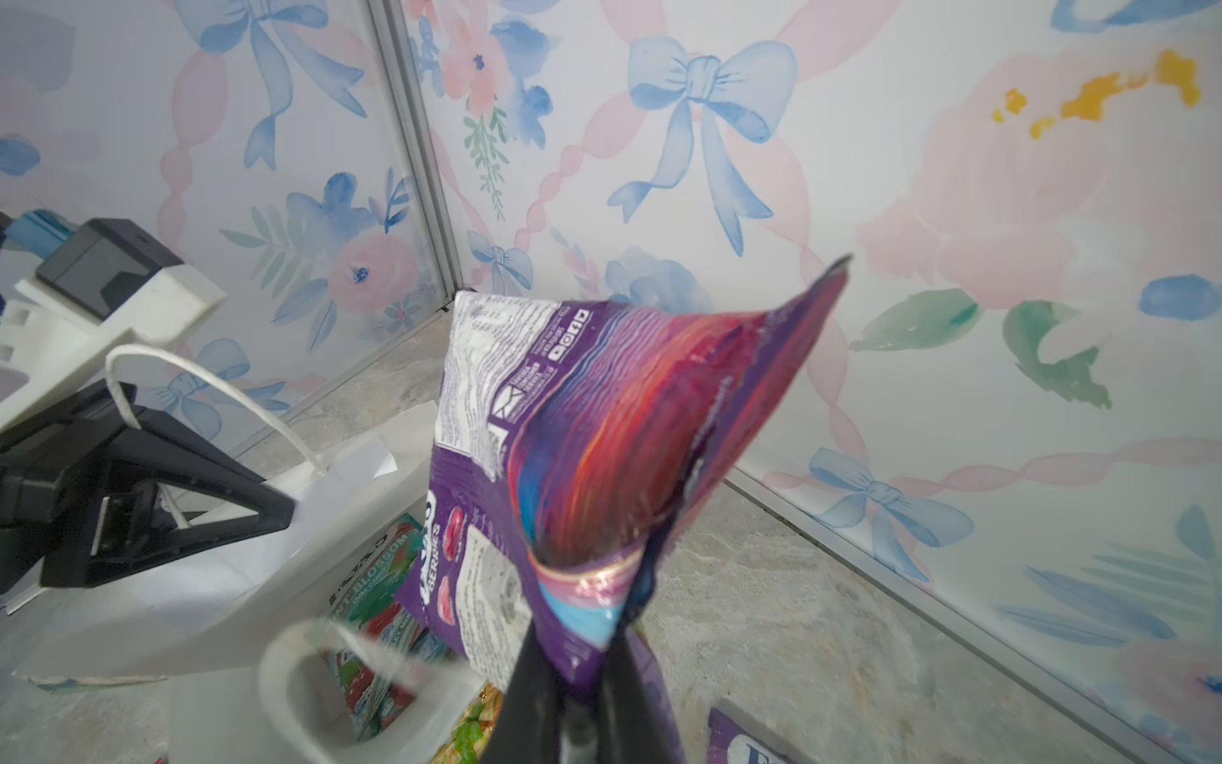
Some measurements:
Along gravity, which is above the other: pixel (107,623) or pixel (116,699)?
Pixel (107,623)
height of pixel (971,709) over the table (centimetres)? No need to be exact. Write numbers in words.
Zero centimetres
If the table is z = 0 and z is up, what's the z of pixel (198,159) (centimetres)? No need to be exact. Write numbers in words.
Twenty-eight centimetres
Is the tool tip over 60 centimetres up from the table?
No
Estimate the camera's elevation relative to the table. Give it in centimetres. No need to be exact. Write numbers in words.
Forty-eight centimetres
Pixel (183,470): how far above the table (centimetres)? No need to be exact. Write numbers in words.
Thirty-one centimetres
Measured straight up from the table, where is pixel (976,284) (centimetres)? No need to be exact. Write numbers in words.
Twenty-nine centimetres
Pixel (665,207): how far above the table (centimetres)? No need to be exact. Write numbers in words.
Twenty-six centimetres
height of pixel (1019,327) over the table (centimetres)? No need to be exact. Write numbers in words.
Twenty-eight centimetres
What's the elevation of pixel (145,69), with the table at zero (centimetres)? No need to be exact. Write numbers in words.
Thirty-six centimetres
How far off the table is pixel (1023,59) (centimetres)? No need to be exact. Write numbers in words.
Forty-one centimetres
